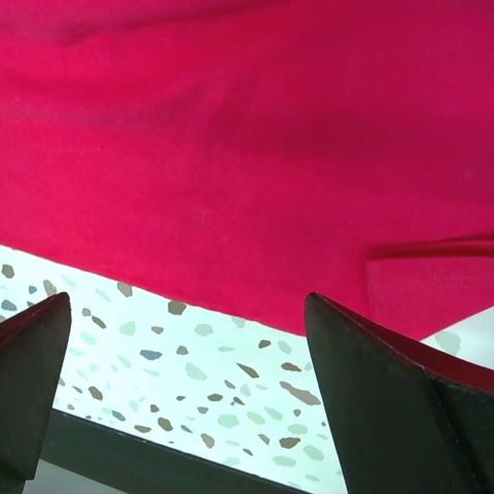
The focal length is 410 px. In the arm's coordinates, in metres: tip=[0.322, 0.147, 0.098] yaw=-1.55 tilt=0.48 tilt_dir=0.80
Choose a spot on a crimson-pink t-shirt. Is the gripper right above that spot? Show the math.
Crimson-pink t-shirt: pixel (234, 156)
Where the gripper would land: (244, 208)
Error right in the image ≈ -0.006 m
Error up in the image ≈ 0.028 m
Image right, in the arm's axes = (cos(yaw), sin(yaw)) = (cos(-1.55), sin(-1.55)) = (0.021, -1.000)
Image up, in the arm's axes = (-sin(yaw), cos(yaw)) = (1.000, 0.021)
Move = error right × image right + error up × image up = -0.006 × (0.021, -1.000) + 0.028 × (1.000, 0.021) = (0.028, 0.007) m
Target = tip + move = (0.322, 0.147) + (0.028, 0.007) = (0.350, 0.154) m
Length of the move = √(0.028² + 0.007²) = 0.029 m
Lined up (within 0.02 m)? 0.029 ≥ 0.02, so no
